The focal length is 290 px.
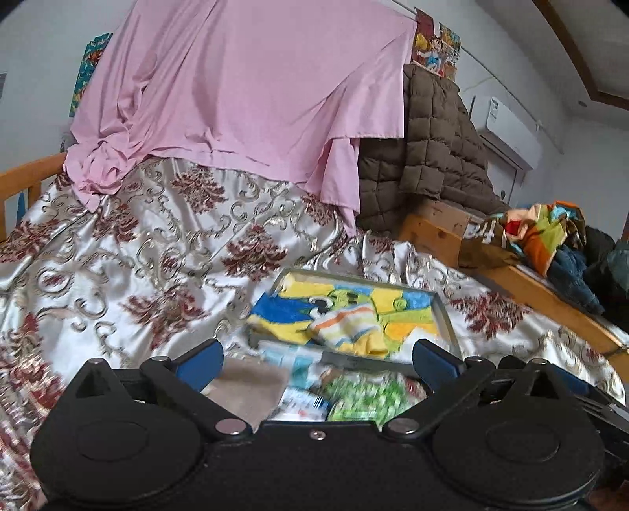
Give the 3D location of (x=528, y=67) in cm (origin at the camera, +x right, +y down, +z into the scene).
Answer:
(170.5, -165.9, 147.6)

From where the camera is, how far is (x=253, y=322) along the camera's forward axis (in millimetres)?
450

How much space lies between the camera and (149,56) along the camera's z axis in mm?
757

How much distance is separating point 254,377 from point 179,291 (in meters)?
0.231

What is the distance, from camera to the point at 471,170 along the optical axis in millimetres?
959

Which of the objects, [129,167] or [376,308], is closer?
[376,308]

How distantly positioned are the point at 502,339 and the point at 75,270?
739 mm

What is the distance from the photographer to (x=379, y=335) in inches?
18.61

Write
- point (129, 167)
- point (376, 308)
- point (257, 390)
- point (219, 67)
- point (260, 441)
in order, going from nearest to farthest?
point (260, 441) < point (257, 390) < point (376, 308) < point (129, 167) < point (219, 67)

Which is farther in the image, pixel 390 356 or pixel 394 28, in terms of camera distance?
pixel 394 28

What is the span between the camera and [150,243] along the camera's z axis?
0.543 meters

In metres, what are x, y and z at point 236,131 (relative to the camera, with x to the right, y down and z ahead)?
(-0.305, -0.519, 0.975)

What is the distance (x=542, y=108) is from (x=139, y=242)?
2968 millimetres

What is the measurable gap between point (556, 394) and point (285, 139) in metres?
1.194

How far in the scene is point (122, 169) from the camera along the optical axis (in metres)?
0.709

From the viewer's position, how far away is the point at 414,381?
44.4 cm

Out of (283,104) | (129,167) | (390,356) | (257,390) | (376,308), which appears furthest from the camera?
(283,104)

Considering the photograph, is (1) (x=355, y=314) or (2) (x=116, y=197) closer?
(1) (x=355, y=314)

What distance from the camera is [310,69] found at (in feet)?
3.315

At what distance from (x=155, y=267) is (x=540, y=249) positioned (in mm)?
850

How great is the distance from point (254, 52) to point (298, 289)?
3.137 feet

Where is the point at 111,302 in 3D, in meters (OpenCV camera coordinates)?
(-0.302, 0.046, 0.351)

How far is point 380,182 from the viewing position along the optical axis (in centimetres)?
96.7
